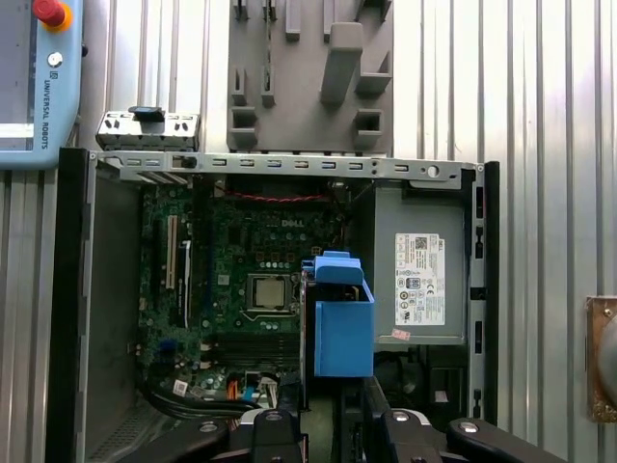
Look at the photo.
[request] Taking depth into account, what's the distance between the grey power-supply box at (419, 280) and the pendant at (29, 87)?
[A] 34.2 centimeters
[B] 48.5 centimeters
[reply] B
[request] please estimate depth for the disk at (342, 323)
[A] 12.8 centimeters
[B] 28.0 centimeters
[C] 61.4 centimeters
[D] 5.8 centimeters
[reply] A
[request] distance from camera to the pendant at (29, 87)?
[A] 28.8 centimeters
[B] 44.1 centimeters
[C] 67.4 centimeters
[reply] B
